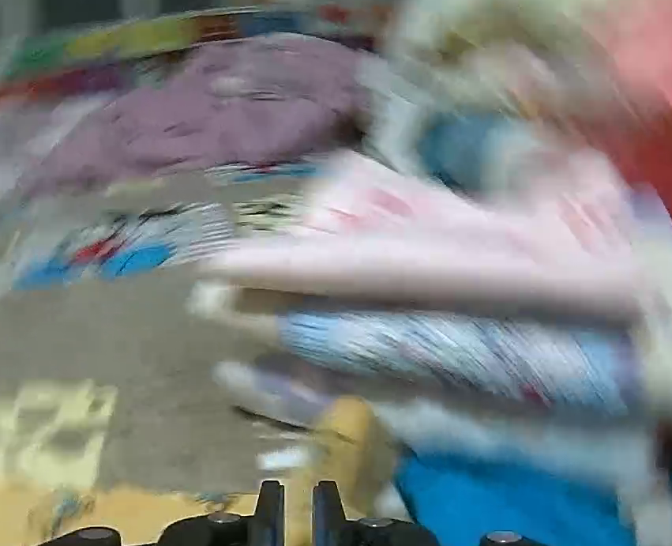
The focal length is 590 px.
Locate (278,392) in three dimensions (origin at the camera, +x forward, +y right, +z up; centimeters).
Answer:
(25.7, -2.6, -5.3)

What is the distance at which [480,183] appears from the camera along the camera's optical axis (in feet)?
2.330

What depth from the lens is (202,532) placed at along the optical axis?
0.280 feet

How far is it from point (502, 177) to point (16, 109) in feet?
4.328

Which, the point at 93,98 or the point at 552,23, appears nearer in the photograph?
the point at 552,23

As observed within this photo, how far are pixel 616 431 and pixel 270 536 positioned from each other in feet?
0.558

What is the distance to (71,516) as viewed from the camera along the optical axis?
0.202 meters

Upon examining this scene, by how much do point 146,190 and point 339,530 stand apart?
1005mm

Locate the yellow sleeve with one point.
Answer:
[351,439]

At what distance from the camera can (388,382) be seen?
236 mm

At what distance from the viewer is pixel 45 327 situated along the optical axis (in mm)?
410

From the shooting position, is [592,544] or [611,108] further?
[611,108]

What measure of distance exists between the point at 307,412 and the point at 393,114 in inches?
32.81

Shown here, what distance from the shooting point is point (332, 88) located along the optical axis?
1.286m

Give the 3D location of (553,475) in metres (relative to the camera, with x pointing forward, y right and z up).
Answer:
(0.208, 0.086, -0.076)

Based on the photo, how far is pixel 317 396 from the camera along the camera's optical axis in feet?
0.811

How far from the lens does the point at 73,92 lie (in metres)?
1.481

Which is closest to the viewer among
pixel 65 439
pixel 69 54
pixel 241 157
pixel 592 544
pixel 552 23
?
pixel 592 544
